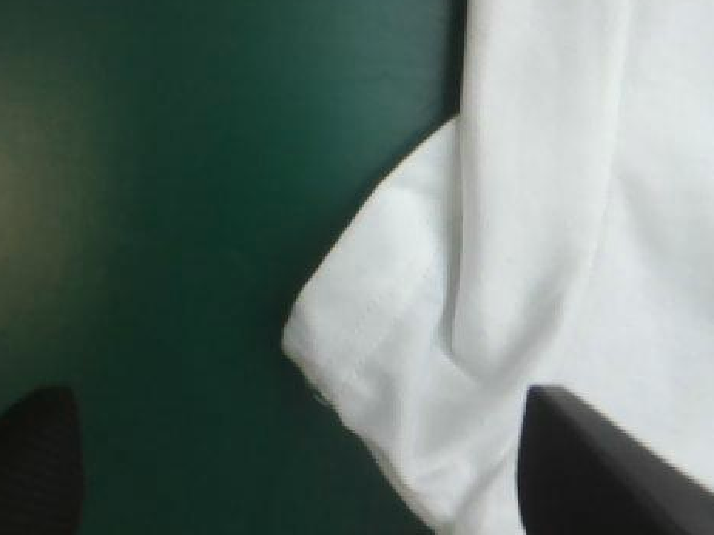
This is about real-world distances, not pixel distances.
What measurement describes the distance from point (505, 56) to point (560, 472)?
4.83 inches

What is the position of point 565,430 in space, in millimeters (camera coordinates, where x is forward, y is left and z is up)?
(105, -27, -22)

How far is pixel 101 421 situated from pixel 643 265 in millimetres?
154

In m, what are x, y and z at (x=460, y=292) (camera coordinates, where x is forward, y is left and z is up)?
(0.198, -0.026, -0.006)

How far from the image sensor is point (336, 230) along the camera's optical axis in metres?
0.208

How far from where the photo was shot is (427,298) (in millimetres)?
195

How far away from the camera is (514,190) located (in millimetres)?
199

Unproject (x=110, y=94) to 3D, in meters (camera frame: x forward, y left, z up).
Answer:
(0.199, 0.066, 0.046)

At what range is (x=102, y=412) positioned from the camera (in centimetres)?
21.4

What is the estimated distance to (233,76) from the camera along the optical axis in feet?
0.656

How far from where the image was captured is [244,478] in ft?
0.727

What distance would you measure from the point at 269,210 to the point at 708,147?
0.371 ft

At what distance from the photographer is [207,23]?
19.7 centimetres

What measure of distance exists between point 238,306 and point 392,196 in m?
0.053

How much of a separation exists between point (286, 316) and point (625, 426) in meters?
0.092

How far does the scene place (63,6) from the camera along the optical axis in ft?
0.637

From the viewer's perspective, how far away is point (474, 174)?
195mm
